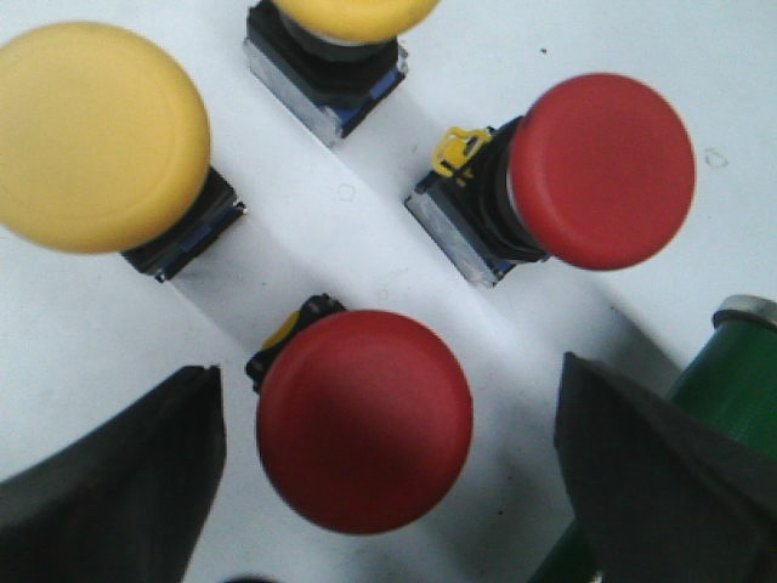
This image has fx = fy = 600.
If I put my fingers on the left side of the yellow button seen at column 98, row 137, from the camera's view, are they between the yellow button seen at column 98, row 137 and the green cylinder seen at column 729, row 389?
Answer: No.
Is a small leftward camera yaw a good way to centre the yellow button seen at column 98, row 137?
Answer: Yes.
